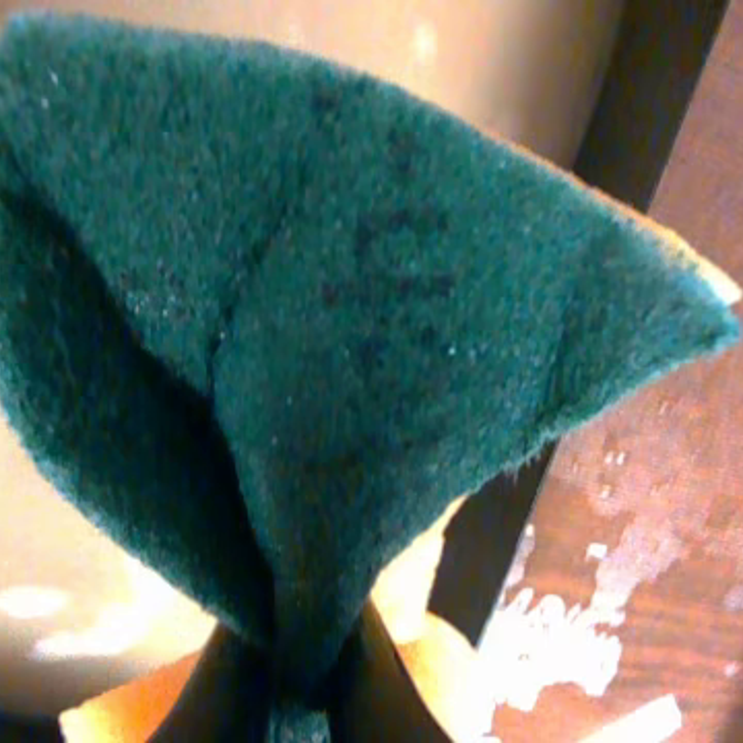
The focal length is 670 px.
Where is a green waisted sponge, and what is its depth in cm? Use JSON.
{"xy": [316, 302], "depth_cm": 7.2}
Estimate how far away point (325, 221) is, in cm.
7.2
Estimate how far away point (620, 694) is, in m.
0.221
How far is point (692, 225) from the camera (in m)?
0.204
